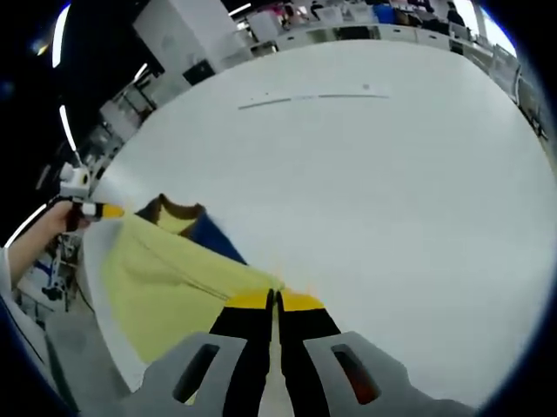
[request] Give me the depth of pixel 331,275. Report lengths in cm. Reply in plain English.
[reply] Relative to the camera, pixel 331,275 sits at a depth of 12.4 cm.
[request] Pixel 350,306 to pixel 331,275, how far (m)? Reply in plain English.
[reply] A straight line from pixel 350,306 to pixel 331,275 would be 0.027 m long.
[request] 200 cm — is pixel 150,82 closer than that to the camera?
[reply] nope
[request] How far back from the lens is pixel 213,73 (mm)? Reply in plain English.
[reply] Looking through the camera, pixel 213,73 is about 1998 mm away.
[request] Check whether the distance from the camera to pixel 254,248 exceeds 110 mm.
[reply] yep
